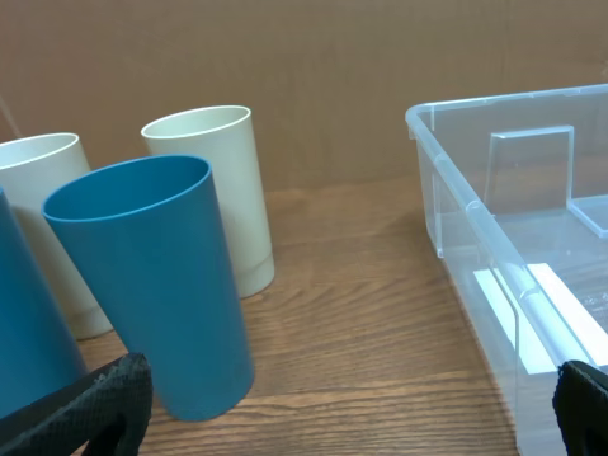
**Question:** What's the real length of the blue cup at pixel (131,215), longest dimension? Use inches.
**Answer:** Around 7.0 inches.

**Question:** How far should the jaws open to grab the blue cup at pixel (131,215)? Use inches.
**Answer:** Around 3.0 inches.

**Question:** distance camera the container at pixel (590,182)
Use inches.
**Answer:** Around 18.4 inches.

